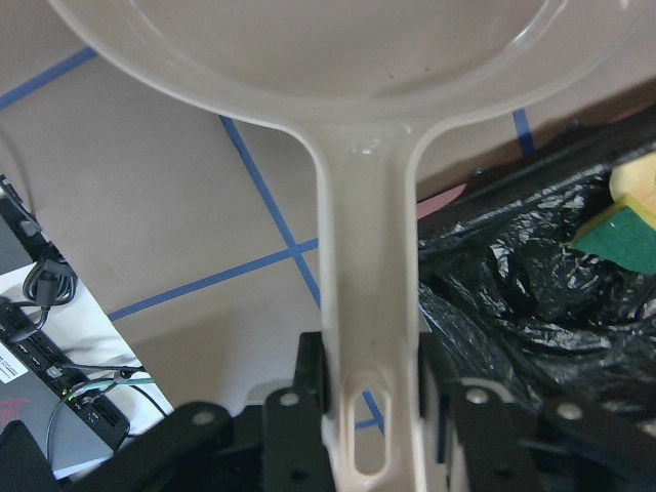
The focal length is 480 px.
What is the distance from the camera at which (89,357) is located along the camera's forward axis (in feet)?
2.120

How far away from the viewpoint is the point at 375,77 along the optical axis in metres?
0.203

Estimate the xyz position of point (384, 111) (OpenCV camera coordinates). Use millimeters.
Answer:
(19, -52, 186)

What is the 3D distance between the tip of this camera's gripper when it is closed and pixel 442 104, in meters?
0.100

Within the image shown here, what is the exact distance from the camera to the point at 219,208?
0.476 m

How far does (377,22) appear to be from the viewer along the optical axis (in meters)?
0.199

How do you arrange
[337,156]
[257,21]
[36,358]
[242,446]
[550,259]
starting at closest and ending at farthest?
[242,446] < [337,156] < [257,21] < [550,259] < [36,358]

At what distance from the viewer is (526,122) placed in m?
0.415

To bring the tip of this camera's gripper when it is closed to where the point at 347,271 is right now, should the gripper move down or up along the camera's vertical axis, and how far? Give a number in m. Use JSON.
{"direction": "up", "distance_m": 0.030}

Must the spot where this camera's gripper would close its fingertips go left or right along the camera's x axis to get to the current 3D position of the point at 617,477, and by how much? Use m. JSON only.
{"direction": "right", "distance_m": 0.040}

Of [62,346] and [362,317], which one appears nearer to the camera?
[362,317]

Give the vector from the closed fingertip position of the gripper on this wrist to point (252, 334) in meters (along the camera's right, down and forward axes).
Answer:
(-0.105, 0.062, 0.377)

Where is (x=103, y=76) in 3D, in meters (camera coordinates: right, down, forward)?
(-0.211, -0.152, 0.432)

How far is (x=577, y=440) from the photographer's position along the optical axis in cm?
9.6

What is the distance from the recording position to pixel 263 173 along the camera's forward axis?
1.499 feet

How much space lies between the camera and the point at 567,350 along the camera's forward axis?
442 mm

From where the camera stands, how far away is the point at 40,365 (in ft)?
2.085

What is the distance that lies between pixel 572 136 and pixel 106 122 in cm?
42.1

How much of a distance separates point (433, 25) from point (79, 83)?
368 millimetres

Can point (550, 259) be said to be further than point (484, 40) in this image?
Yes

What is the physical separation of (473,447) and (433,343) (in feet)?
0.191

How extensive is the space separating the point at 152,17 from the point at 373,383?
0.515ft

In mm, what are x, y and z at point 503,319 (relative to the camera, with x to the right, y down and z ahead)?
(153, 68, 439)

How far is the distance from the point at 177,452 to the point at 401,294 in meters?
0.080

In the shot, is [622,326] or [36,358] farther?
[36,358]

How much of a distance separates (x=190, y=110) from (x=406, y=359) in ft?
1.198

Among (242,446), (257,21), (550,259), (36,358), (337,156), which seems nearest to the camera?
(242,446)
